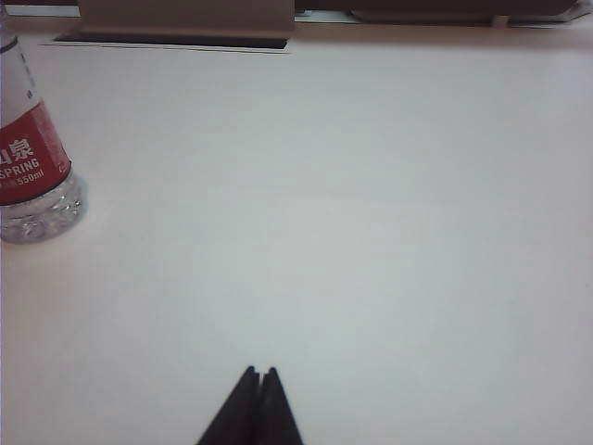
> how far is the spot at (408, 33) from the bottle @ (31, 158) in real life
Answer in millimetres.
574 mm
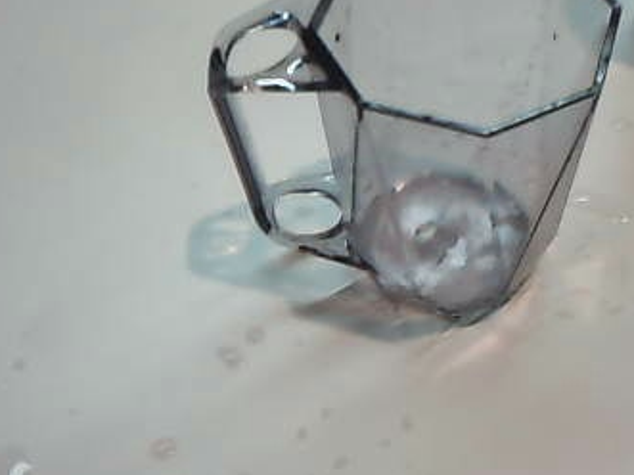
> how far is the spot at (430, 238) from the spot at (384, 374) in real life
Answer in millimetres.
52 mm
